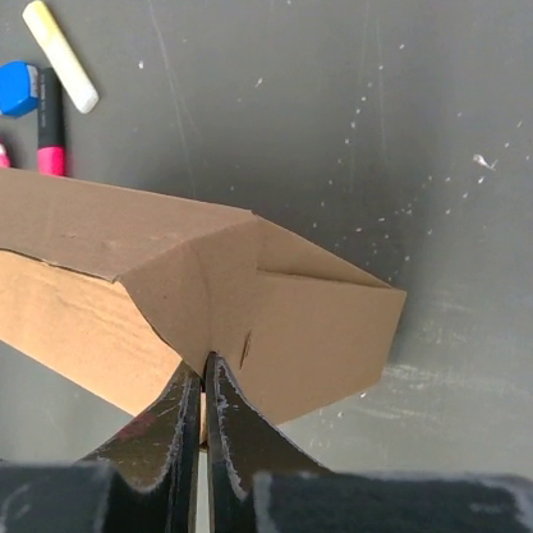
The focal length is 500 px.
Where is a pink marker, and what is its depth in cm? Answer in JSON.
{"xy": [51, 113], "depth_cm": 45.4}
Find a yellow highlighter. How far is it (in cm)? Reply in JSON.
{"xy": [42, 24], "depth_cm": 44.4}
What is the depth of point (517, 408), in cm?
29.4
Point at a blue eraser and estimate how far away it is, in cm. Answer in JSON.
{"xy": [14, 82], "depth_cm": 46.6}
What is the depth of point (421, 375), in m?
0.321
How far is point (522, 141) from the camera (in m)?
0.279
